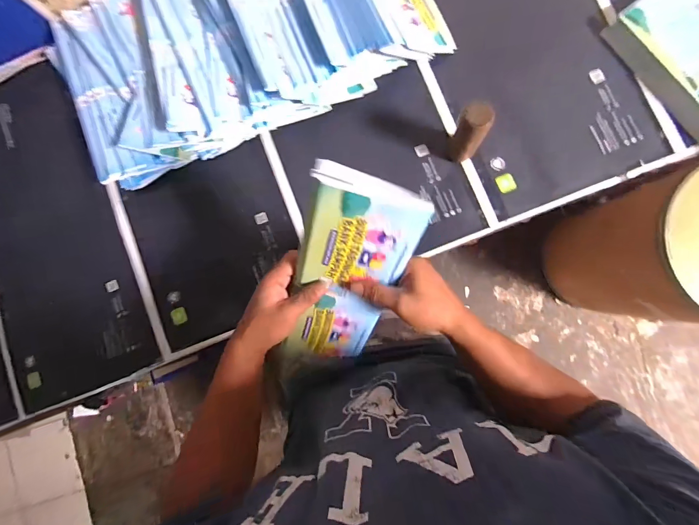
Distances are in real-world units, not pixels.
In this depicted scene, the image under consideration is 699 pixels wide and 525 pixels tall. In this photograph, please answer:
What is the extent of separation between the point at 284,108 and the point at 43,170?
0.499m

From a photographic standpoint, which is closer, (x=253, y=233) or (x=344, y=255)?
(x=344, y=255)

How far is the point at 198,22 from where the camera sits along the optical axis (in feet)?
1.784

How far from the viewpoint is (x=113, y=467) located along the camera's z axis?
1.428 m

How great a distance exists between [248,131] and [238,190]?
0.317 feet

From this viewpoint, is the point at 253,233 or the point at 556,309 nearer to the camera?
the point at 253,233

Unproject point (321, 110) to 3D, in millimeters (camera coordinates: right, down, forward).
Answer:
(-47, -252, 559)

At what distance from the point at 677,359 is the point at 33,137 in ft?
6.188

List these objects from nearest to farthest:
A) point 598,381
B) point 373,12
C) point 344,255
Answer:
point 344,255 → point 373,12 → point 598,381

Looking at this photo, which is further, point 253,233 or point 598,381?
point 598,381

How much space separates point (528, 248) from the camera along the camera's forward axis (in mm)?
1203

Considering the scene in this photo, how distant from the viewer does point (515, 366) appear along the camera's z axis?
0.375 metres

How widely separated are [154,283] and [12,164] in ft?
1.252

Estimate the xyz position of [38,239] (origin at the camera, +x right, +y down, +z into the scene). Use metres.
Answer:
(-0.586, -0.043, 0.633)

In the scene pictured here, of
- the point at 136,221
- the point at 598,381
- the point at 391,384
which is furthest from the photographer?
the point at 598,381

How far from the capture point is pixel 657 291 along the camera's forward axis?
76.4 centimetres

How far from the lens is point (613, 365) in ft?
3.848

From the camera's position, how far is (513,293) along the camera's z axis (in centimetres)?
123.1

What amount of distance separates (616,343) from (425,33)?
4.002ft

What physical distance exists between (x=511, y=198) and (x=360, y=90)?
0.296 metres

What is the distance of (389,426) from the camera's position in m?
0.344

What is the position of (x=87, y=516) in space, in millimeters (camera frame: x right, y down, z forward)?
(-1125, 1088, 1441)

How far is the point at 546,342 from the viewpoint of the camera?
121.3 cm
